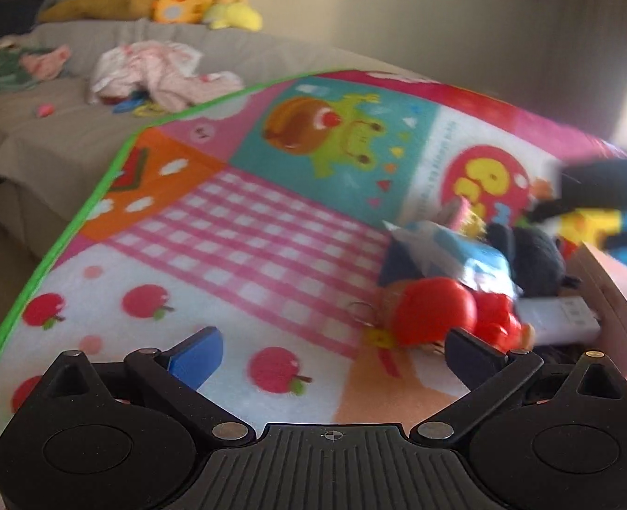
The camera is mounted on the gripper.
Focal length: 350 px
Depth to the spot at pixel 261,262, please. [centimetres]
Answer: The depth is 25.2 centimetres.
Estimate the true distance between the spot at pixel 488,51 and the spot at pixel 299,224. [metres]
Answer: I'd say 1.124 metres.
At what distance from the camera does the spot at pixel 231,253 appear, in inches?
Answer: About 10.0 inches.
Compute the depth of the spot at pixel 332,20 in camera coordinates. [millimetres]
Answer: 1049 millimetres or so.
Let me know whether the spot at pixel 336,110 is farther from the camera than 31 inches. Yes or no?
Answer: No
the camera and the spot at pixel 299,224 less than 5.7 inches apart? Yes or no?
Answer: No
